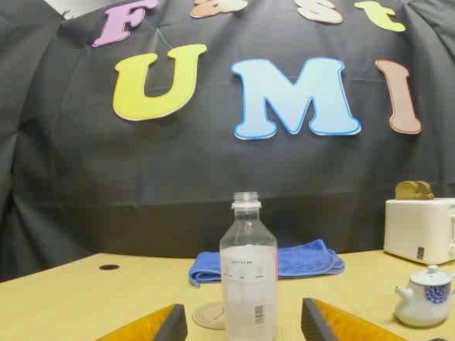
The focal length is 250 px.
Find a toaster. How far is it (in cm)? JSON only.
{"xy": [423, 222], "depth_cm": 45.8}
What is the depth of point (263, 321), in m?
0.24
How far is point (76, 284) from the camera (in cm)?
46.1
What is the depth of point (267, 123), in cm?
68.0
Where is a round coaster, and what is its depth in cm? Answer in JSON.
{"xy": [208, 315], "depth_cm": 34.9}
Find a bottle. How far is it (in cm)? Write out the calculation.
Location: (246, 241)
Opposite edges: (221, 273), (277, 271)
Span in pixels = sqrt((277 - 221)^2 + (273 - 271)^2) = 56 px
Real span: about 5.9 cm
Distance from the camera = focal length * real span / span in pixels = 250 * 5.9 / 56 = 26.3 cm
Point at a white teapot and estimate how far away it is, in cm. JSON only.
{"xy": [423, 310], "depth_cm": 21.5}
